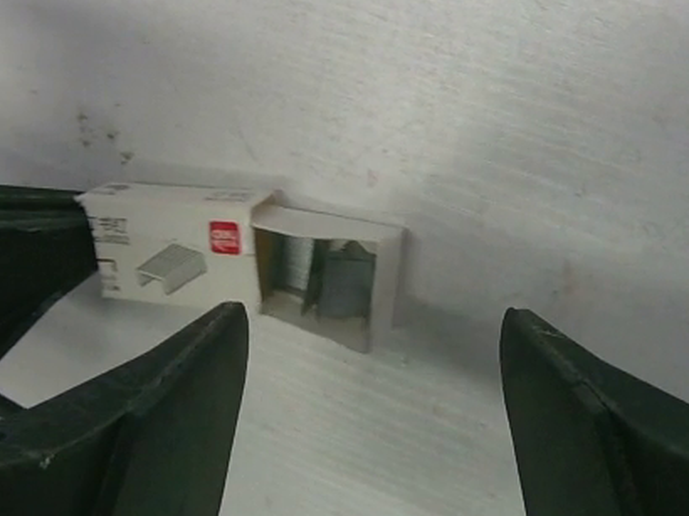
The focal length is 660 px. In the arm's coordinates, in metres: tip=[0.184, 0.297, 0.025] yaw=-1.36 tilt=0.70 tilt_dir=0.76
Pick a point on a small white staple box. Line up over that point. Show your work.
Small white staple box: pixel (182, 246)
Spot straight below the gripper: (410, 286)
Error right in the picture ≈ -0.057 m
Error up in the picture ≈ 0.008 m
Picture right, in the arm's axes = (cos(yaw), sin(yaw)) = (cos(-1.36), sin(-1.36)) = (0.209, -0.978)
Picture up, in the arm's axes = (-sin(yaw), cos(yaw)) = (0.978, 0.209)
Move = error right × picture right + error up × picture up = -0.057 × (0.209, -0.978) + 0.008 × (0.978, 0.209) = (-0.004, 0.057) m
New position = tip + move = (0.184, 0.297) + (-0.004, 0.057) = (0.180, 0.354) m
Length of the move = √((-0.004)² + 0.057²) = 0.057 m
Lined up before the move (within 0.02 m)? 0.057 ≥ 0.02, so no
